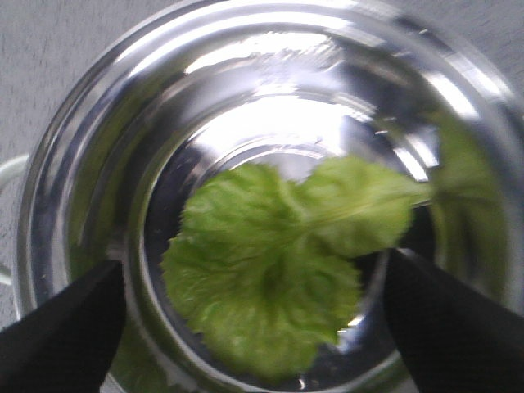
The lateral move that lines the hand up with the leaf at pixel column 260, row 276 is 7mm to the right.
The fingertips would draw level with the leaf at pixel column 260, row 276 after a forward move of 103mm.
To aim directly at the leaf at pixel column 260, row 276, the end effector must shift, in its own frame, down.
